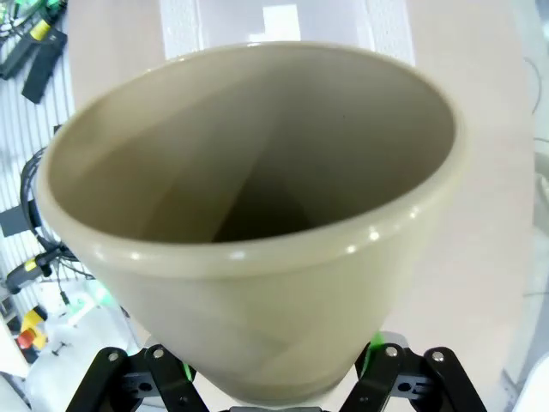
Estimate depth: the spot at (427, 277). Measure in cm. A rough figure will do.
Approximately 36 centimetres.
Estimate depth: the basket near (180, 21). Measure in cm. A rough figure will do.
Approximately 29 centimetres.
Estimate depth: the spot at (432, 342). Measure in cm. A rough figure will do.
Approximately 39 centimetres.
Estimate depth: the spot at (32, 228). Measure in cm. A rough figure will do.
Approximately 51 centimetres.
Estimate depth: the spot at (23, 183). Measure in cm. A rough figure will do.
Approximately 48 centimetres.
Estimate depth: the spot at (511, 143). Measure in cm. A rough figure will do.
Approximately 31 centimetres.
